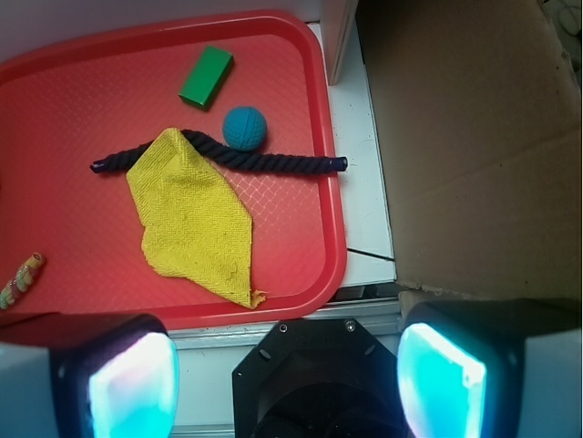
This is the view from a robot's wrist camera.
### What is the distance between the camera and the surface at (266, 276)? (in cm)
Around 28.3cm.

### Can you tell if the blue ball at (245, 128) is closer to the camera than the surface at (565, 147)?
no

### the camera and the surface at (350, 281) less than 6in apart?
no

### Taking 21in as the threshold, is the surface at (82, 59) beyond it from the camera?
no

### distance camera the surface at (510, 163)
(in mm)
Estimated at 132mm.

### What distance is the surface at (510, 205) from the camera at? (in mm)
The camera is 134mm from the surface at (510, 205).

